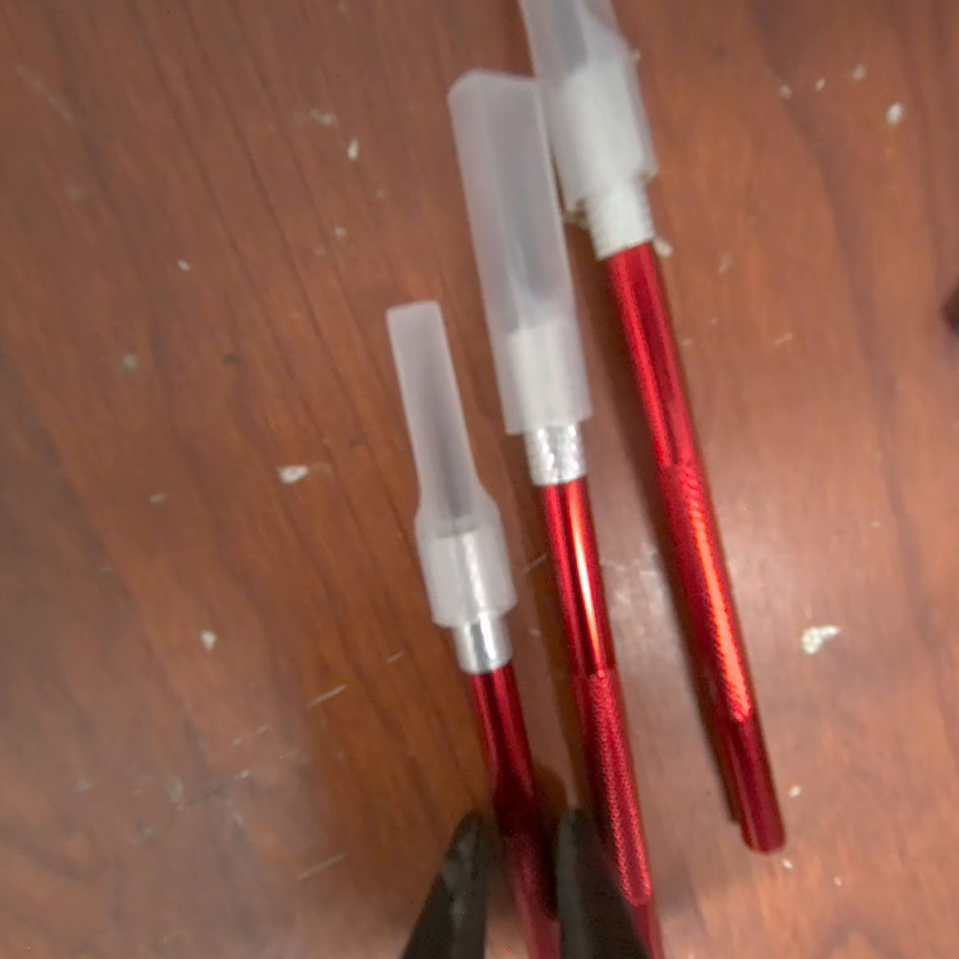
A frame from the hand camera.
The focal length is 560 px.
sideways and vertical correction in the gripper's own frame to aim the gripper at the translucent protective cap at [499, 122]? 4 millimeters to the left and 99 millimeters up
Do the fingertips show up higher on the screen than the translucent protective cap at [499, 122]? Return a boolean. false
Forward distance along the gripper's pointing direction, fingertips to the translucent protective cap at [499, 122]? 32 millimeters
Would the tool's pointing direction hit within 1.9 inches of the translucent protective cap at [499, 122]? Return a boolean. false
